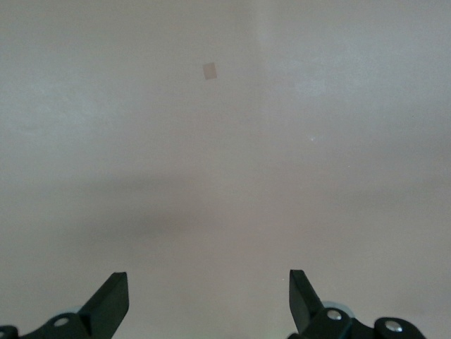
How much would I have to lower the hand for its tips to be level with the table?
408mm.
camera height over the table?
557mm.
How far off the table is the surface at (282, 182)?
0mm.
